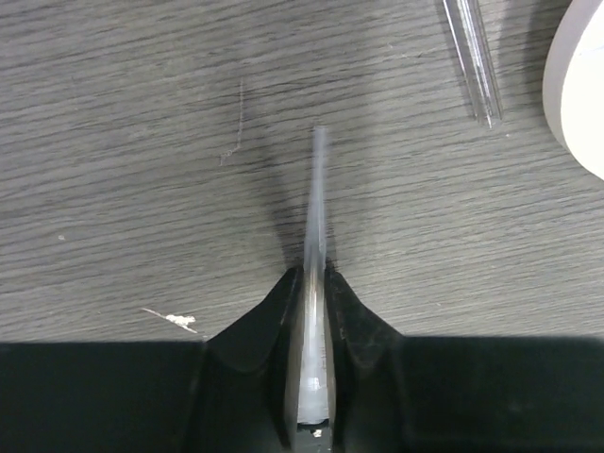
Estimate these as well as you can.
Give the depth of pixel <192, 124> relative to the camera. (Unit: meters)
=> Roughly 0.112 meters.
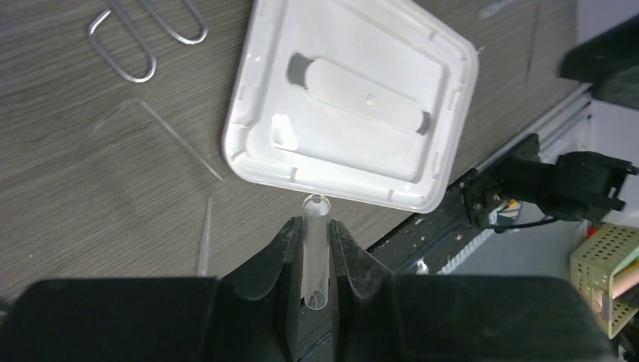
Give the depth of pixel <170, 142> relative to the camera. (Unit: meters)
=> Roughly 0.261 meters.
